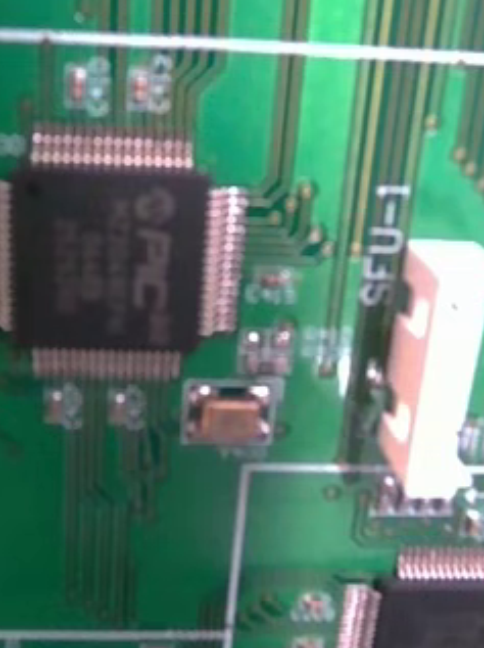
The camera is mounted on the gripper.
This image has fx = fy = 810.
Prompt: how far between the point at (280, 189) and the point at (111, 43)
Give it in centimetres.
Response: roughly 1.1 centimetres

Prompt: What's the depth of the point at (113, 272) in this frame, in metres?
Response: Somewhere near 0.041 metres.

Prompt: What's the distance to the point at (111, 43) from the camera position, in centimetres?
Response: Roughly 3.7 centimetres from the viewpoint.

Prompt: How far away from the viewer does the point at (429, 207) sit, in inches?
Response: Roughly 1.7 inches.

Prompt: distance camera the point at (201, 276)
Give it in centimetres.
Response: Depth: 4.2 centimetres.

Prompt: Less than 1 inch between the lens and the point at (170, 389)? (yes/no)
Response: no

